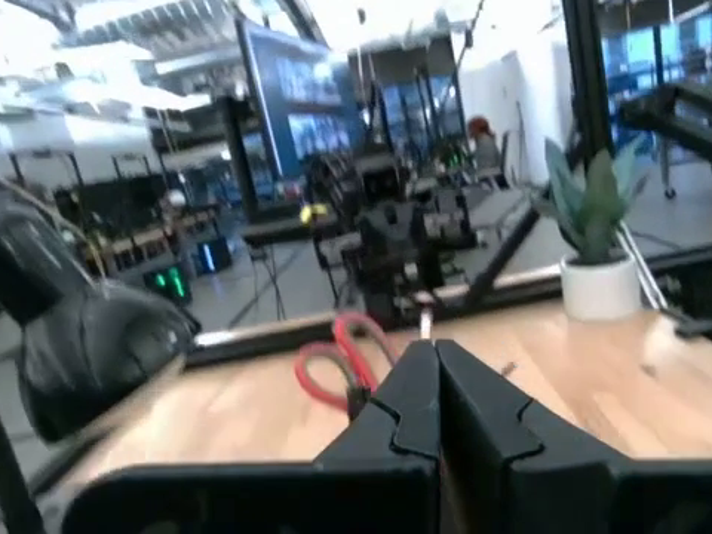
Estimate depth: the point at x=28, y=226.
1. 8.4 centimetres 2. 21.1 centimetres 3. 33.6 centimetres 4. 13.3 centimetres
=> 3.
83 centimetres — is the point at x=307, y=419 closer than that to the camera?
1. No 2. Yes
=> 2.
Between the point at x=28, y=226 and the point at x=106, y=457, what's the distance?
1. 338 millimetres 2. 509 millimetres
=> 1.
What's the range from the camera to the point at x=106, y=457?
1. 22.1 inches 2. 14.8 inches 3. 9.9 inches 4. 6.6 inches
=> 1.
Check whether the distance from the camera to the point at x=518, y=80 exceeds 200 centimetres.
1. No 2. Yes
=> 2.
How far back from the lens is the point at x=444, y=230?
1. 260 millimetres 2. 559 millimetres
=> 2.
